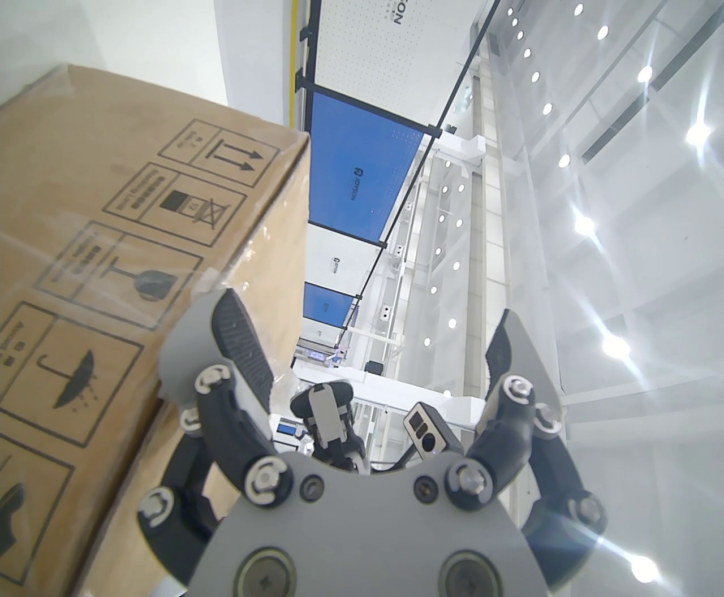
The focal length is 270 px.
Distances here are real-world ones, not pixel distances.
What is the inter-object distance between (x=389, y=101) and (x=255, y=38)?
0.986 m

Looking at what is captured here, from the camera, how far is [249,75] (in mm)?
1366

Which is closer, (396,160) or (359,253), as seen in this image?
(396,160)

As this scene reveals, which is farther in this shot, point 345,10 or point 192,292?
point 345,10

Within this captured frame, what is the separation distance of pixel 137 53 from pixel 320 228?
3.076 metres

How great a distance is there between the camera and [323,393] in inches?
9.51

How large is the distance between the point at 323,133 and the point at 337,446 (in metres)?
2.567

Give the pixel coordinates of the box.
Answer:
(113, 225)

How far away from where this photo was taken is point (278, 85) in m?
1.697

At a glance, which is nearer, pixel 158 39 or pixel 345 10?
pixel 158 39

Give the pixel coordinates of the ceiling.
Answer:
(622, 171)

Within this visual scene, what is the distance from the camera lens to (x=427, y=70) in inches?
68.07

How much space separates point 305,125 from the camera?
7.352 ft

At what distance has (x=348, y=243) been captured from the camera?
326.4 centimetres

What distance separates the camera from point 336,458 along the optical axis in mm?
231

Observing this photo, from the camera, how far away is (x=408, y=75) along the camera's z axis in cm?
177.7

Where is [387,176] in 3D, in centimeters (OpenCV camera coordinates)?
(16.6, -111.1, 243.8)

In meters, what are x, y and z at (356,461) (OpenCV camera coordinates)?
(-0.011, 0.150, 0.244)

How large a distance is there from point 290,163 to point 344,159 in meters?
2.580
